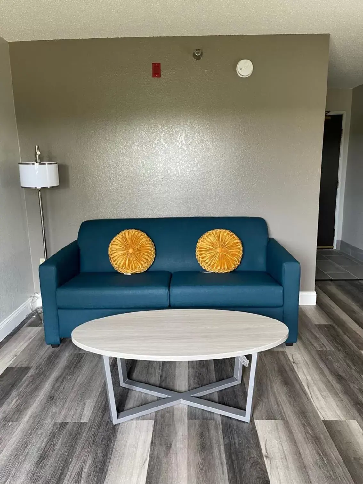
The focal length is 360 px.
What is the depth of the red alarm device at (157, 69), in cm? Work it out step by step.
Edge pixels: (156, 62), (156, 78)
Actual size: about 13.2 cm
Size in the image = 78 - 62 = 16 px
Distance from the camera = focal length * actual size / size in the image = 360 * 13.2 / 16 = 297.0 cm
